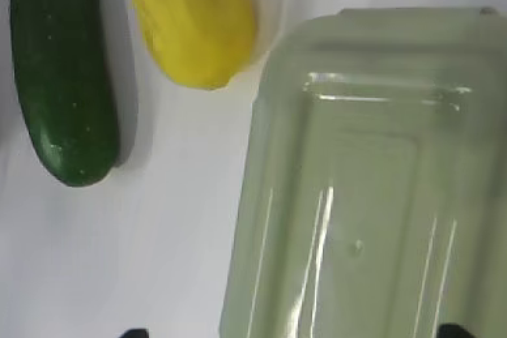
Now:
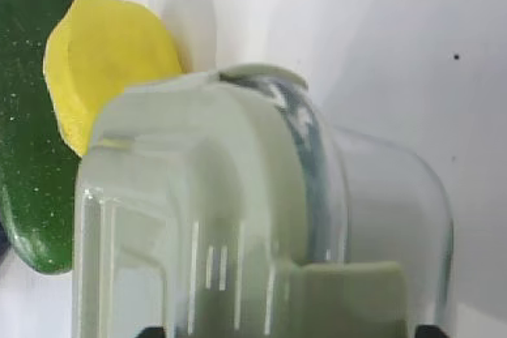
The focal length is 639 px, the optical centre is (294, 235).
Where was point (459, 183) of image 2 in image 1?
out of view
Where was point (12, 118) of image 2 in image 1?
[49, 36]
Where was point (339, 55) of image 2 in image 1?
hidden
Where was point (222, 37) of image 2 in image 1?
out of view
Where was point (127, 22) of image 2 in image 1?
out of view
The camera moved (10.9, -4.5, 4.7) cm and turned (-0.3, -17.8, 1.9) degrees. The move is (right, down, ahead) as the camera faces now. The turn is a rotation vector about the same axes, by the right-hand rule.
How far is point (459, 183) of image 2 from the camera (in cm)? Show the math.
In image 1: out of view, so can't triangulate
Depth by eye ≈ 14.9 cm
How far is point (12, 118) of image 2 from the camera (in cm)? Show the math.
In image 1: (49, 36)
Lens distortion: small
Corrected for the turn = (49, 36) rotated by (0.3, 17.8, -1.9) degrees = (252, 50)
Parallax in x = 252 − 12 = 240 px
Pixels from centre = 252 − 294 = -42 px
Depth = (focal length × move right − pixels from centre × move ahead) ÷ parallax = (639 × 10.9 − (-42) × 4.7) ÷ 240 = (6965.1 − (-197.4)) ÷ 240 = 7162.5 ÷ 240 = 29.8 cm
